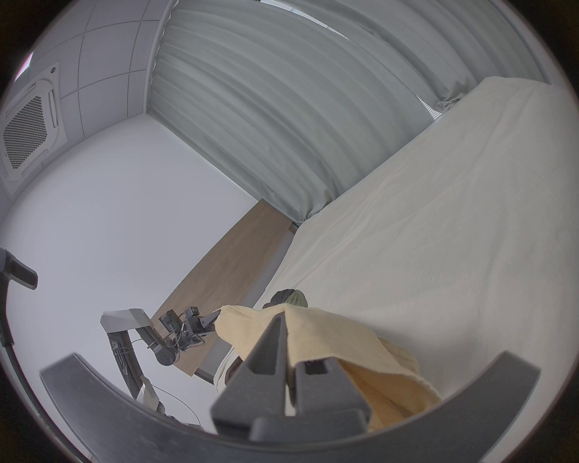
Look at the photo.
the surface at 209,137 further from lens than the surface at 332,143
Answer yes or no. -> yes
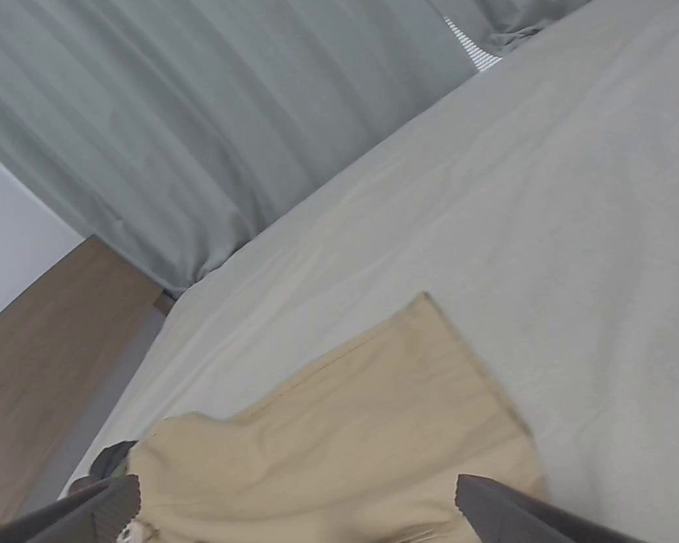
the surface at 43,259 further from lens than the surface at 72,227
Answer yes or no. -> no
